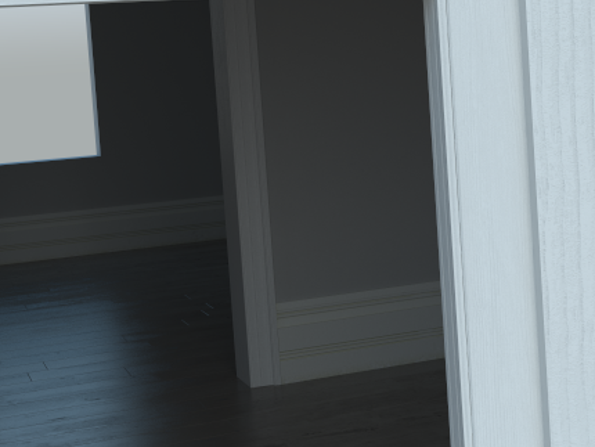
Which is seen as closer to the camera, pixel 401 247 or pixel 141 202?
pixel 401 247

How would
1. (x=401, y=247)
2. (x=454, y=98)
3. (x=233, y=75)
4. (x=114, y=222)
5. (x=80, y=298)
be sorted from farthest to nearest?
(x=114, y=222)
(x=80, y=298)
(x=401, y=247)
(x=233, y=75)
(x=454, y=98)

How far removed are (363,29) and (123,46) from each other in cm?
467

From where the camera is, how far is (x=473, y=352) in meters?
0.71

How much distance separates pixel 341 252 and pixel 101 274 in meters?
3.64

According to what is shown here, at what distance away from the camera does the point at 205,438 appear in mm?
4793

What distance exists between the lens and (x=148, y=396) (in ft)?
17.9

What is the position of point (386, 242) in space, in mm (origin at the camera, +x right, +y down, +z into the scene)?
(410, 87, 5621)

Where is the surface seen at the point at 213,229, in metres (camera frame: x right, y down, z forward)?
(-0.68, 0.04, 10.15)

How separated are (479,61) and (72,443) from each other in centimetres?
438

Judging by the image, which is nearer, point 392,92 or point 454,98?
point 454,98

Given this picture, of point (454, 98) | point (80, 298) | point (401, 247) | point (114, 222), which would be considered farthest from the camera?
point (114, 222)

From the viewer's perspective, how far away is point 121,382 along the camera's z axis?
573cm

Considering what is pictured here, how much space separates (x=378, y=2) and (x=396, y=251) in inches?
44.9

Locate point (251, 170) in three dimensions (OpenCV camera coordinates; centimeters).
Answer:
(-20, -23, 536)

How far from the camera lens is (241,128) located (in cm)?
533

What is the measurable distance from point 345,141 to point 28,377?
1911 millimetres

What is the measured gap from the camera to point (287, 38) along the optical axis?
5.37 m

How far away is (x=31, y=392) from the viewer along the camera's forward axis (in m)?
5.69

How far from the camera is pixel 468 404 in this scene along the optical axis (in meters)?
0.72

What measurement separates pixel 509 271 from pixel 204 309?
6631mm

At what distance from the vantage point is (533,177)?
2.32ft
